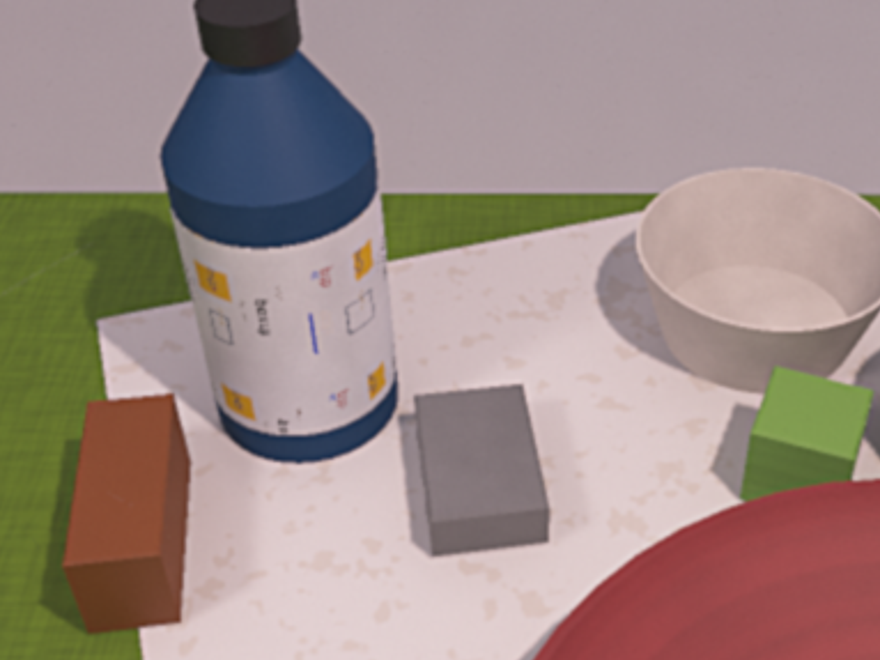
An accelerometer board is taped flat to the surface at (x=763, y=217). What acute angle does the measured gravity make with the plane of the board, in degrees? 17
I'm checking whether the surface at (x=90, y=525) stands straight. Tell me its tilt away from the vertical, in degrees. 90
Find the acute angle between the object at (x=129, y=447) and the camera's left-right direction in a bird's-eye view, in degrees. 85
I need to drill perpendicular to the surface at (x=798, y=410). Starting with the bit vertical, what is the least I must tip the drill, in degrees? 0
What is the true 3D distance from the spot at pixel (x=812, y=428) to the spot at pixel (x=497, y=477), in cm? 10.7
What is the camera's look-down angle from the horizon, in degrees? 41
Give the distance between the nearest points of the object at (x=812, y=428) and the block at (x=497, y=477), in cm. 6.9
